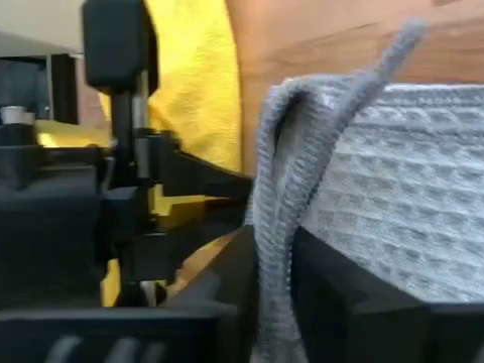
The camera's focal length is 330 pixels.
Question: If the hand keeps moving straight where it points, how far until the fingertips are level with the yellow towel at pixel (195, 105)?
Answer: It's 12.0 cm.

Question: How far is the yellow towel at pixel (195, 105) displaced sideways from the gripper fingers?
Answer: It's 4.1 cm to the left.

